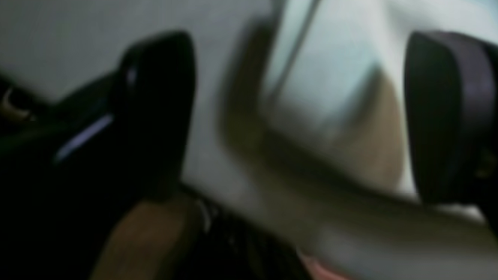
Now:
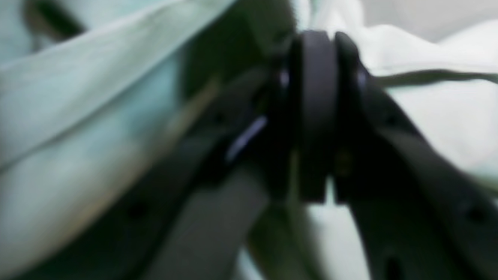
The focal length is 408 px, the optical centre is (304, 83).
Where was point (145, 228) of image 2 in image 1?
on the gripper
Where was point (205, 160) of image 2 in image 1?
on the gripper
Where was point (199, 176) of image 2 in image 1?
on the gripper
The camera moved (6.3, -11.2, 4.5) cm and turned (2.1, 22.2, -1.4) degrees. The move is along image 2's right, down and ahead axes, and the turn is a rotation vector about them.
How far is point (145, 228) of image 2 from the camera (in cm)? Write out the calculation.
Same point in image 1: it moves with the camera, so can't triangulate
Depth by eye ≈ 6.0 cm
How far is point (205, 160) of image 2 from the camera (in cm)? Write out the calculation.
Same point in image 1: it moves with the camera, so can't triangulate
Depth by eye ≈ 7.5 cm
